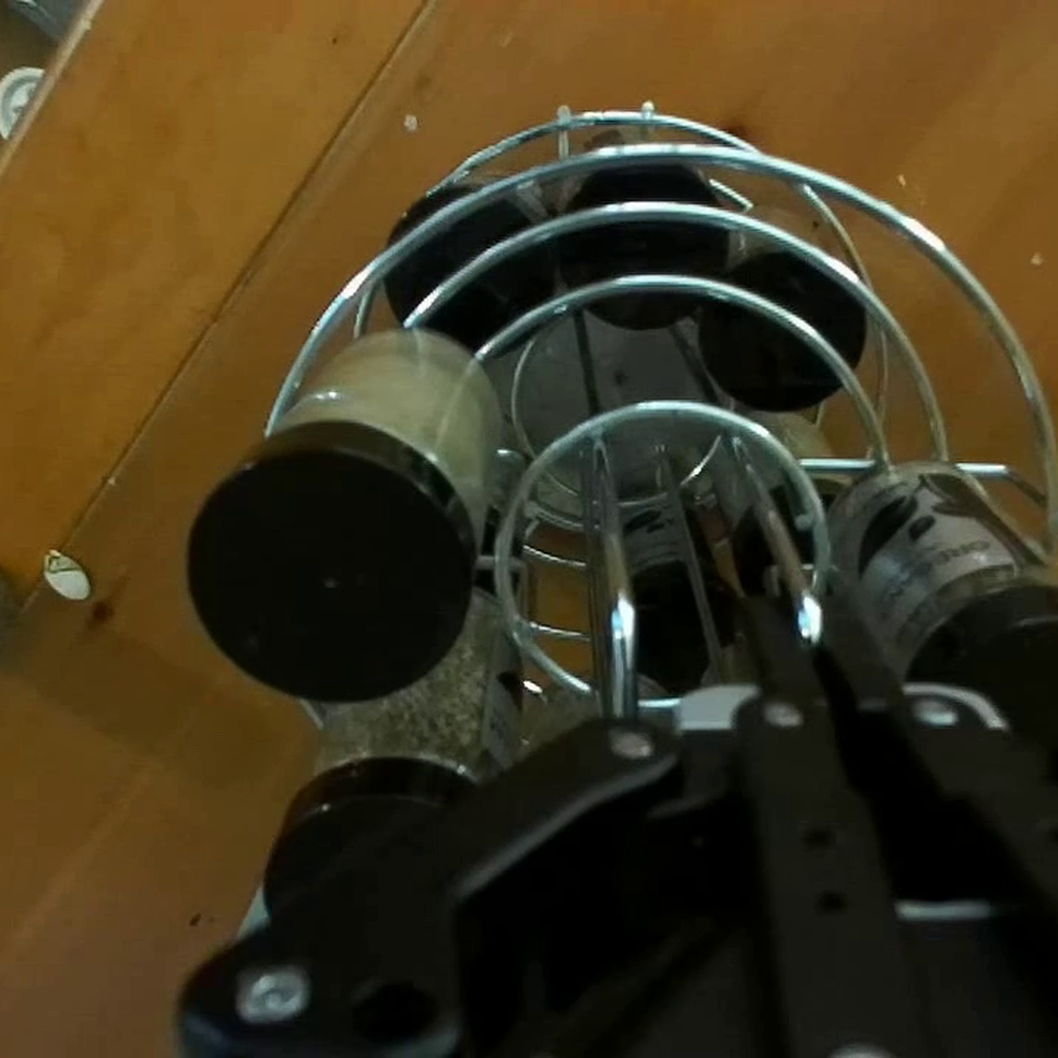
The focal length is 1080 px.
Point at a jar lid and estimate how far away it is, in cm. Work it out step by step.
Position in the image: (329, 534)
Edge pixels: (222, 483), (449, 646)
Apparent size = sqrt((449 - 222)**2 + (646 - 483)**2) = 279 px
Real size ~ 4.6 cm
Distance = focal length * real size / apparent size = 1080 * 4.6 / 279 = 17.8 cm
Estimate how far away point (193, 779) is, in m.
0.433
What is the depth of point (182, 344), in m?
0.369
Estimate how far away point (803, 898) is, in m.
0.088
